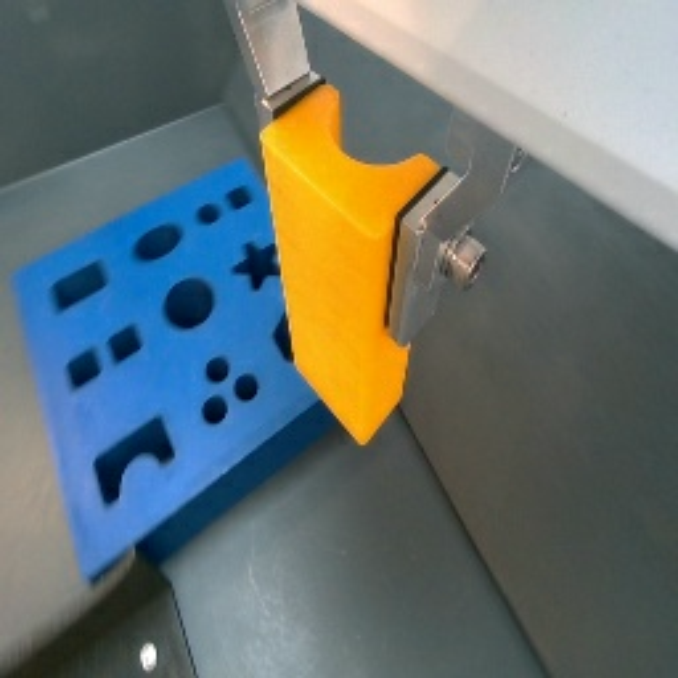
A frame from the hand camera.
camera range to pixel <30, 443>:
34.2 centimeters
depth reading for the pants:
not found
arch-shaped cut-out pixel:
<131, 446>
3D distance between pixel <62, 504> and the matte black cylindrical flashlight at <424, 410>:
not in view
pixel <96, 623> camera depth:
25.5 centimeters
